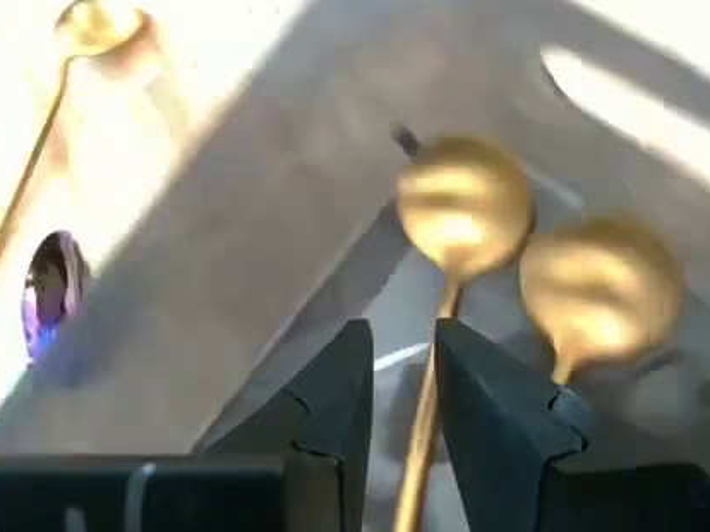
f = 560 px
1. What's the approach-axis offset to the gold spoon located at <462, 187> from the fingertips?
Roughly 5.8 cm ahead of the tips.
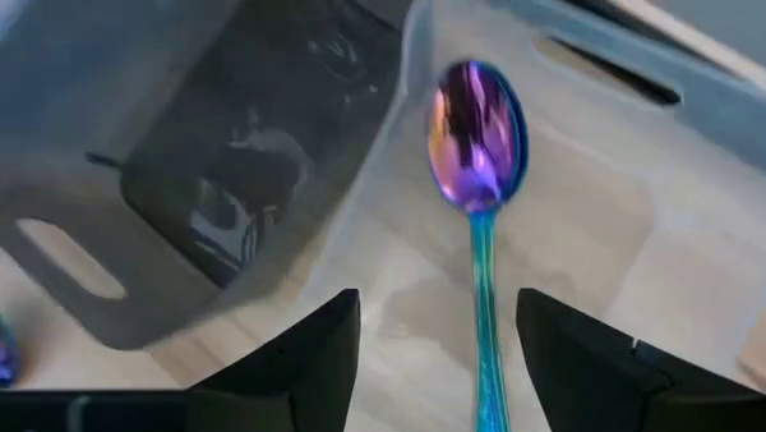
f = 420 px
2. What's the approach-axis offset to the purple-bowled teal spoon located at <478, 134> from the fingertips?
Roughly 8.9 cm ahead of the tips.
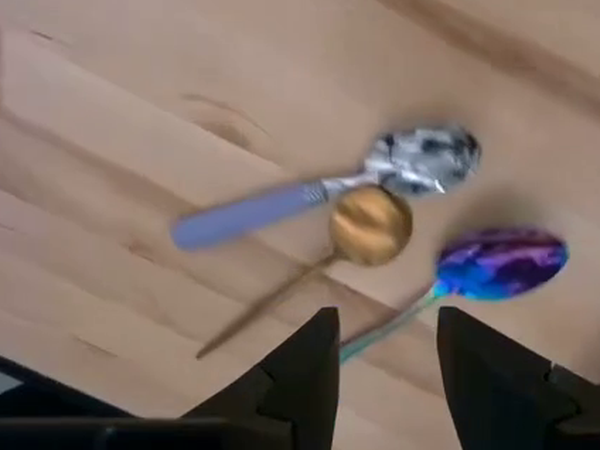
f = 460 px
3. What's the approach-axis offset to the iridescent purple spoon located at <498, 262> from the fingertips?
Roughly 9.5 cm ahead of the tips.
